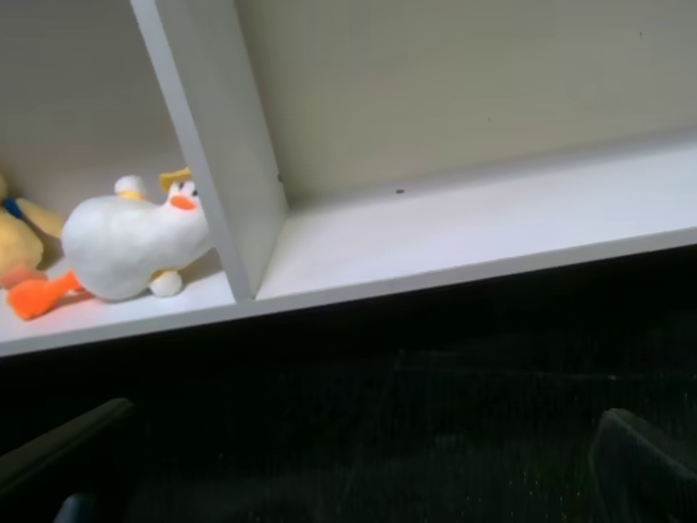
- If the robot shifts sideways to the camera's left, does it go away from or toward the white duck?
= toward
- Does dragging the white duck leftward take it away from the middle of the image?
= yes
